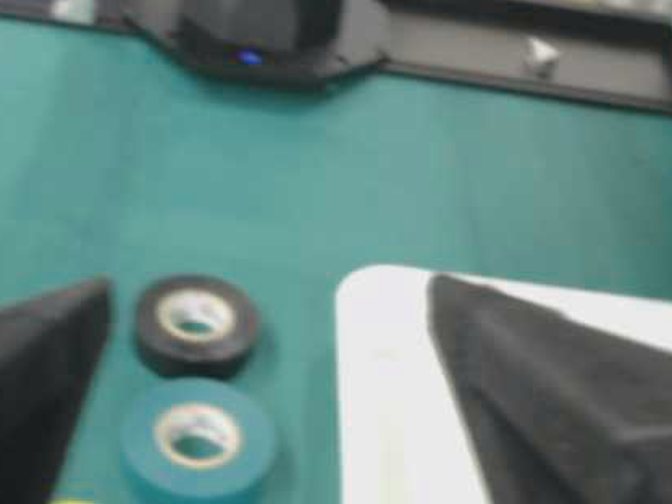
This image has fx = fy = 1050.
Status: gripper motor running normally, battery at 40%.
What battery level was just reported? The battery was reported at 40%.
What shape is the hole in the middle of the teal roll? It is round.
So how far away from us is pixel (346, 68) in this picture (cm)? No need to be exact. 77 cm.
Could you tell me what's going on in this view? Two rolls of tape, one black and one teal, sit on a green surface beside a white item with a rounded corner. Dark gripper fingers reach in from both sides. At the back there is a dark device with a small blue light, next to a dark rail along the edge.
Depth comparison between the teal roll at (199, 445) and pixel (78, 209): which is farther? Pixel (78, 209).
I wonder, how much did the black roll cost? I can't tell its price from a photo.
